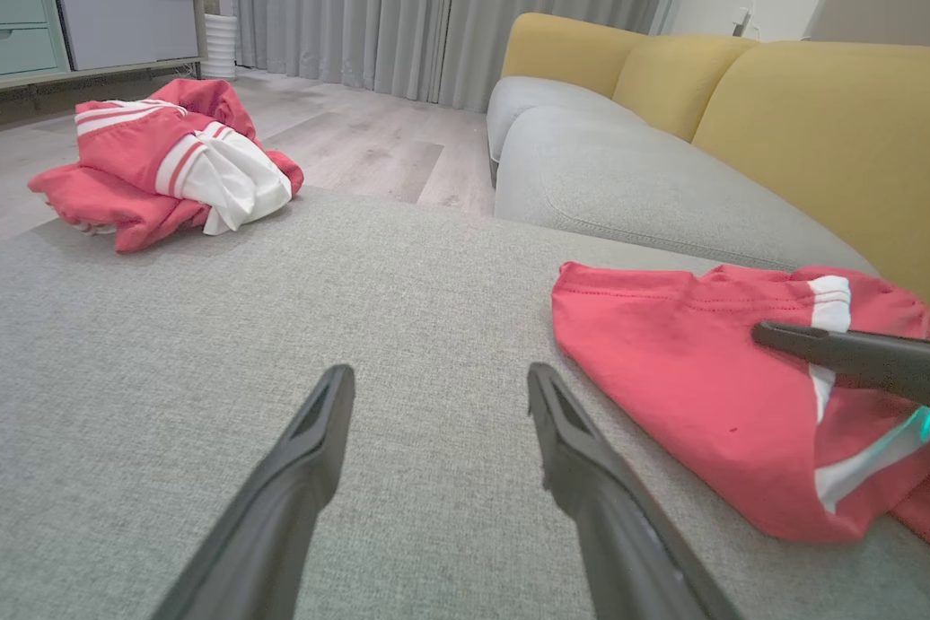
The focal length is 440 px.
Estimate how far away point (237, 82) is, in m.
2.769
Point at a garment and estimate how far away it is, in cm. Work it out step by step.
Location: (172, 171)
Opposite edges: (44, 195), (256, 142)
Size in the image = √((256 - 44)² + (195 - 142)²) = 219 px
Physical size ≈ 14.8 cm
Distance = focal length × physical size / size in the image = 440 × 14.8 / 219 = 29.7 cm
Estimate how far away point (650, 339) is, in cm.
22.5
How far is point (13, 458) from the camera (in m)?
0.159
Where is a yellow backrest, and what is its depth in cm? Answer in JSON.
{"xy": [863, 126], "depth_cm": 78.6}
